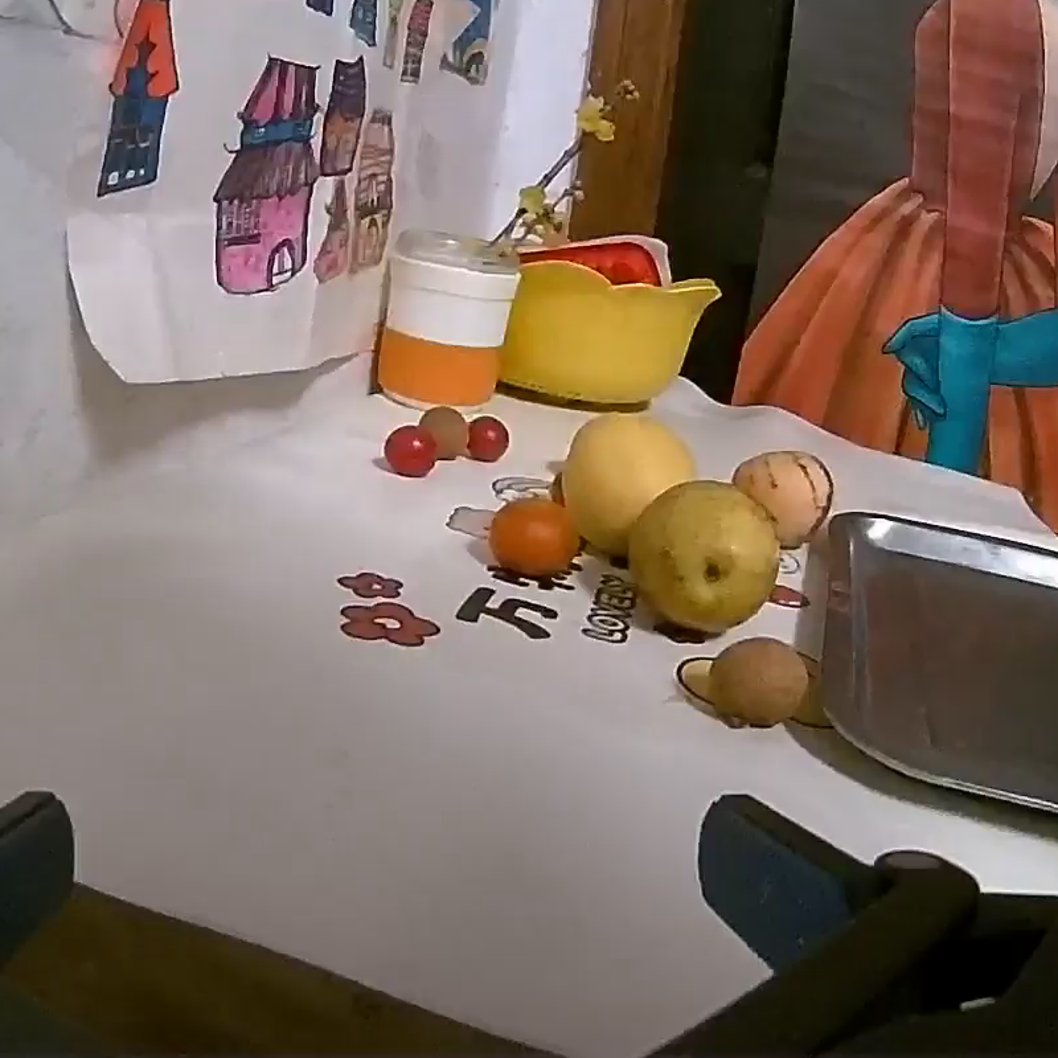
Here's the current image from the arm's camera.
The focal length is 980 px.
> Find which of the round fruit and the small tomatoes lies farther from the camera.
the small tomatoes
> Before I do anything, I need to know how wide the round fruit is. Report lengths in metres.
~0.034 meters
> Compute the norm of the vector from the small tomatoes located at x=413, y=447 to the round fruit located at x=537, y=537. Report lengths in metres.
~0.123 meters
